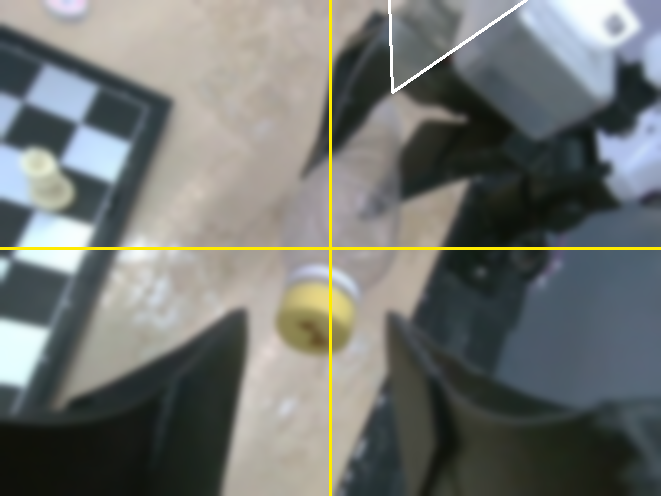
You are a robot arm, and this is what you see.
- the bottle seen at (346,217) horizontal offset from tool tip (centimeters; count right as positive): 1.3
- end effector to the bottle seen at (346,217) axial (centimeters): 4.6
